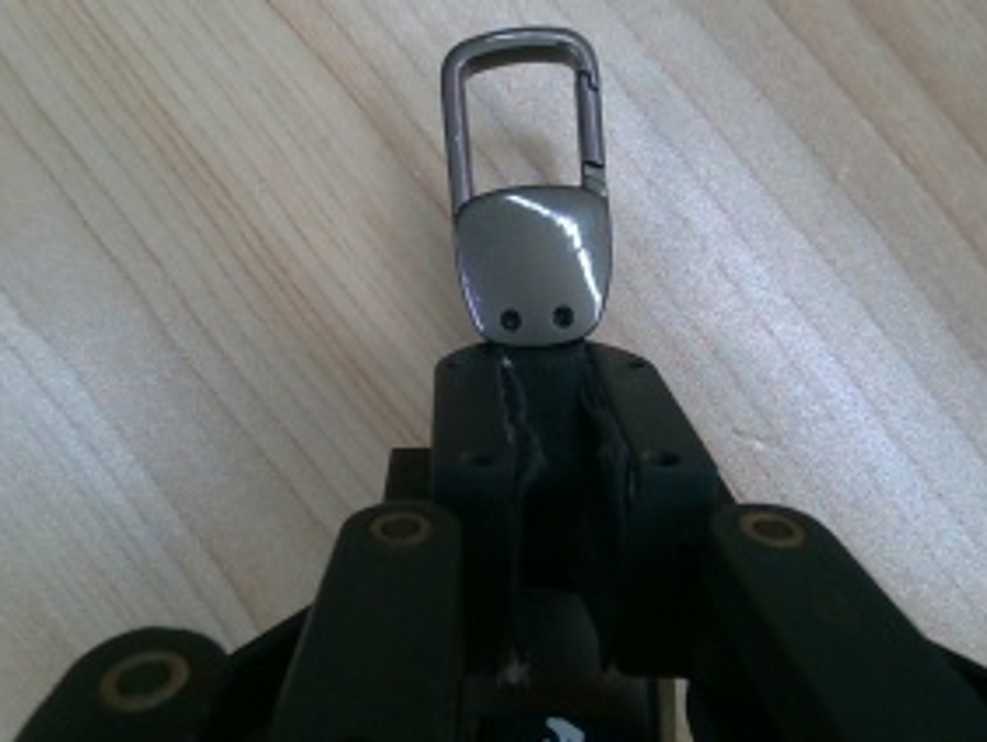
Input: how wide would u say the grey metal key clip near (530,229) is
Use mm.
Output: 17 mm
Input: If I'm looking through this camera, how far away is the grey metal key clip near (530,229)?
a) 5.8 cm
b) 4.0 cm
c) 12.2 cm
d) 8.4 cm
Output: d
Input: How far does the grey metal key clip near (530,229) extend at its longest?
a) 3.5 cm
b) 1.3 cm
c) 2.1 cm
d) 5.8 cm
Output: a
